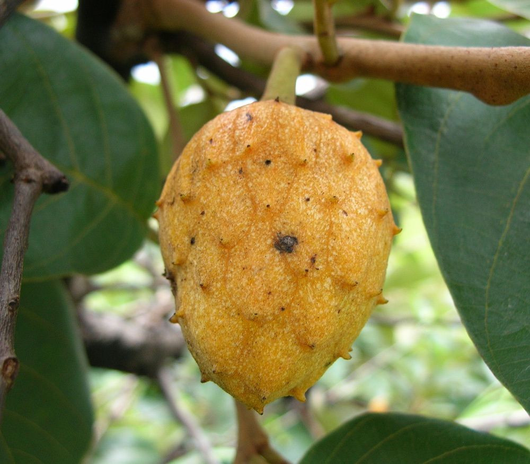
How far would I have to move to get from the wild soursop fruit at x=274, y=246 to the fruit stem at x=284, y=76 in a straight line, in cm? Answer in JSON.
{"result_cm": 6.1}
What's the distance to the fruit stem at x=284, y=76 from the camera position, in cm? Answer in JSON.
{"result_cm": 23.2}
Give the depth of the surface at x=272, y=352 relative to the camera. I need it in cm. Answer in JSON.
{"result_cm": 19.3}
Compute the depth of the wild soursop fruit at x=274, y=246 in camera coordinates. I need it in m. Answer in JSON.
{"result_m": 0.193}
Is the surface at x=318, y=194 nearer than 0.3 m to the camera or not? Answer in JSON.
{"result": true}
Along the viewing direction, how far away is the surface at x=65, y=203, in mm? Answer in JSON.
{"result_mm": 254}
